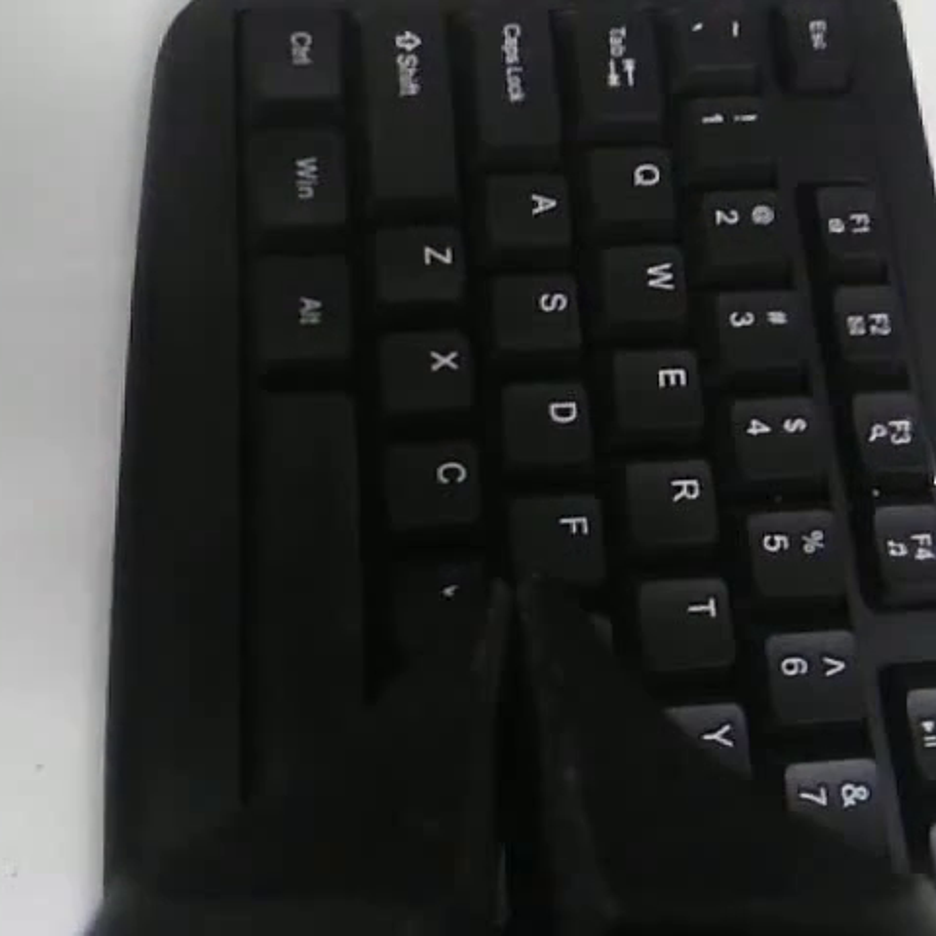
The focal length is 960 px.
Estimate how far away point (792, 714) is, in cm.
14.6
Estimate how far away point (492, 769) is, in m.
0.074
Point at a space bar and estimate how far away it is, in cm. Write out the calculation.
Position in the image: (303, 683)
Endpoints: (252, 595), (361, 595)
Size in the image = 361 - 252 = 109 px
Actual size ≈ 1.7 cm
Distance from the camera = focal length · actual size / size in the image = 960 · 1.7 / 109 = 15.0 cm
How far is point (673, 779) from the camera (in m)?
0.071
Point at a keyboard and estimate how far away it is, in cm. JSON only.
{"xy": [560, 291], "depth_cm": 16.1}
